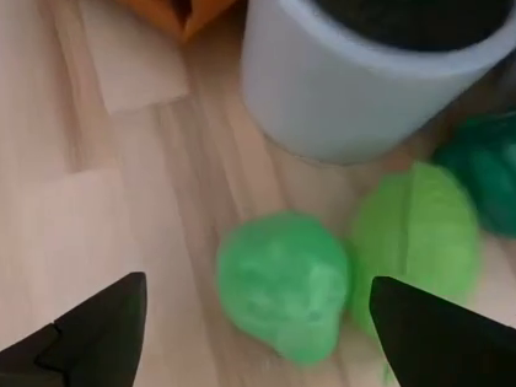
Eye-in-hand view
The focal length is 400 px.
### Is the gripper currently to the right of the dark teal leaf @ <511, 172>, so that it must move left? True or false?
false

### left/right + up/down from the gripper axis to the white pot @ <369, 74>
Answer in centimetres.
3.8 cm to the right; 5.6 cm up

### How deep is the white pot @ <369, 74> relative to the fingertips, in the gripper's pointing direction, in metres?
about 0.040 m

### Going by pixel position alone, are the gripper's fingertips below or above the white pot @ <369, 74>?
below

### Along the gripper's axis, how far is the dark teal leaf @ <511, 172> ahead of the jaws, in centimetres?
about 5.8 cm

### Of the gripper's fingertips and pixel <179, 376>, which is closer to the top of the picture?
the gripper's fingertips

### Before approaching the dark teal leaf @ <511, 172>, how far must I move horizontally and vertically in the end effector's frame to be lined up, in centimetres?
10.6 cm to the right; 2.0 cm up

